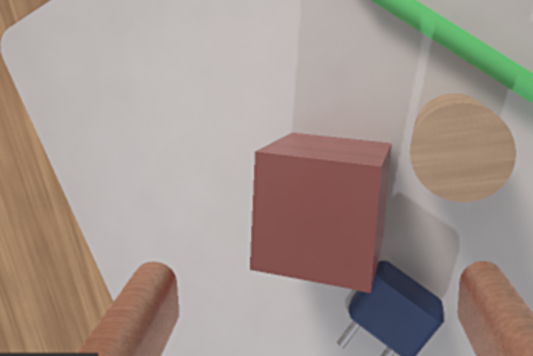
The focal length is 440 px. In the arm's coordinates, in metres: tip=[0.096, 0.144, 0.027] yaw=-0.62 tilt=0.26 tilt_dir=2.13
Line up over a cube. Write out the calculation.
Cube: pixel (320, 208)
Where the gripper would land: (344, 238)
Gap right in the image ≈ -0.009 m
Gap up in the image ≈ 0.011 m
Image right, in the arm's axes = (cos(yaw), sin(yaw)) = (cos(-0.62), sin(-0.62)) = (0.814, -0.581)
Image up, in the arm's axes = (-sin(yaw), cos(yaw)) = (0.581, 0.814)
Move = gap right × image right + gap up × image up = -0.009 × (0.814, -0.581) + 0.011 × (0.581, 0.814) = (-0.001, 0.014) m
Goal = tip + move = (0.096, 0.144) + (-0.001, 0.014) = (0.095, 0.158) m
Length of the move = √((-0.001)² + 0.014²) = 0.014 m
Lined up before moving (within 0.02 m)? 0.014 < 0.02, so yes
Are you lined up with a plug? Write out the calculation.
Plug: pixel (395, 314)
Where the gripper would land: (344, 238)
Gap right in the image ≈ 0.016 m
Gap up in the image ≈ -0.044 m
Image right, in the arm's axes = (cos(yaw), sin(yaw)) = (cos(-0.62), sin(-0.62)) = (0.814, -0.581)
Image up, in the arm's axes = (-sin(yaw), cos(yaw)) = (0.581, 0.814)
Move = gap right × image right + gap up × image up = 0.016 × (0.814, -0.581) + (-0.044) × (0.581, 0.814) = (-0.013, -0.045) m
Goal = tip + move = (0.096, 0.144) + (-0.013, -0.045) = (0.083, 0.099) m
Length of the move = √((-0.013)² + (-0.045)²) = 0.047 m
Lined up (within 0.02 m)? 0.047 ≥ 0.02, so no
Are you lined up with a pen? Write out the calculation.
Pen: pixel (512, 76)
Where the gripper would land: (344, 238)
Gap right in the image ≈ 0.060 m
Gap up in the image ≈ 0.057 m
Image right, in the arm's axes = (cos(yaw), sin(yaw)) = (cos(-0.62), sin(-0.62)) = (0.814, -0.581)
Image up, in the arm's axes = (-sin(yaw), cos(yaw)) = (0.581, 0.814)
Move = gap right × image right + gap up × image up = 0.060 × (0.814, -0.581) + 0.057 × (0.581, 0.814) = (0.082, 0.012) m
Goal = tip + move = (0.096, 0.144) + (0.082, 0.012) = (0.178, 0.156) m
Length of the move = √(0.082² + 0.012²) = 0.083 m
Lined up (within 0.02 m)? 0.083 ≥ 0.02, so no
